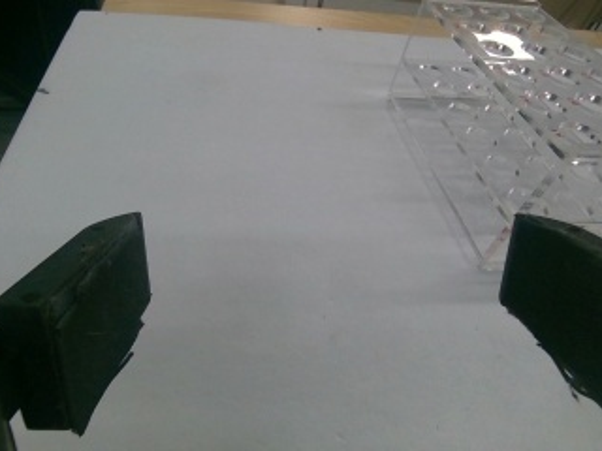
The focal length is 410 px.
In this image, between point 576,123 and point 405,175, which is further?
point 405,175

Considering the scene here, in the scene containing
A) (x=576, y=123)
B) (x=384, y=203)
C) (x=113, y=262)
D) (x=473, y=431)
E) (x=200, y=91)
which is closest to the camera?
(x=113, y=262)

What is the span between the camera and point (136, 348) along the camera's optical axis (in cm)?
14.9

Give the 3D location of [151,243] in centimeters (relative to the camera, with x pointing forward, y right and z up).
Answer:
(18.2, -6.8, -0.8)

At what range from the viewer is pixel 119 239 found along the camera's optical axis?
78 mm

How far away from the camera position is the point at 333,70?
31.9 centimetres

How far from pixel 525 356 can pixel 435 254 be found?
58mm

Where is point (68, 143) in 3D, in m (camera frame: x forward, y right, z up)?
(0.217, -0.127, 0.045)

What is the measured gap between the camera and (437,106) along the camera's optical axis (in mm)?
295

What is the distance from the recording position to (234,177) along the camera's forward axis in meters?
0.220

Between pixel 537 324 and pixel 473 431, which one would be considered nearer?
pixel 537 324

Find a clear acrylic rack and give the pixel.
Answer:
[540,121]

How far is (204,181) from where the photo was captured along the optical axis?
8.44 inches

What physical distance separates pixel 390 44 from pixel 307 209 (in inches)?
9.02

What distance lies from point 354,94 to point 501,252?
6.16 inches

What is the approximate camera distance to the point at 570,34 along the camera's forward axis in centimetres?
24.0

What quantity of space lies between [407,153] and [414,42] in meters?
0.174

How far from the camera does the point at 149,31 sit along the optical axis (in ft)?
1.048
